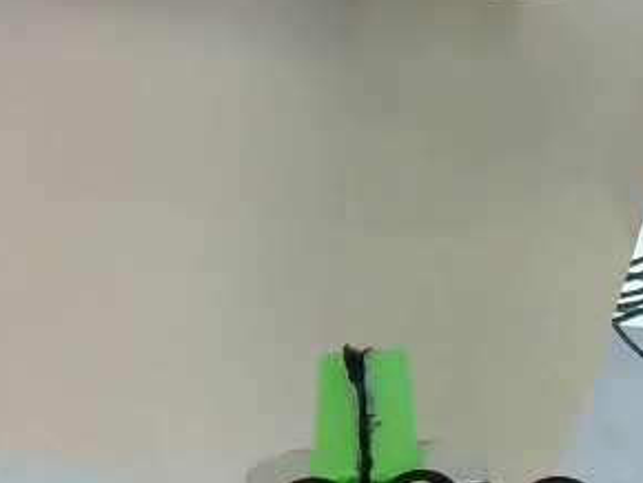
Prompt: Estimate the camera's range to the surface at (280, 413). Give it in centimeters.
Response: Maybe 47.0 centimeters.

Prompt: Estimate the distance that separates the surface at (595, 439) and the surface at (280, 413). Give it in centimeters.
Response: Estimated: 81.4 centimeters.

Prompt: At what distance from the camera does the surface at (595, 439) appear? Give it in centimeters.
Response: The depth is 113.1 centimeters.

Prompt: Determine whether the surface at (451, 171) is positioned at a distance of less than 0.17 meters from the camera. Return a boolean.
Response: False

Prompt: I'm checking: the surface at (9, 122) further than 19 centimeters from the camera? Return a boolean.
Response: True

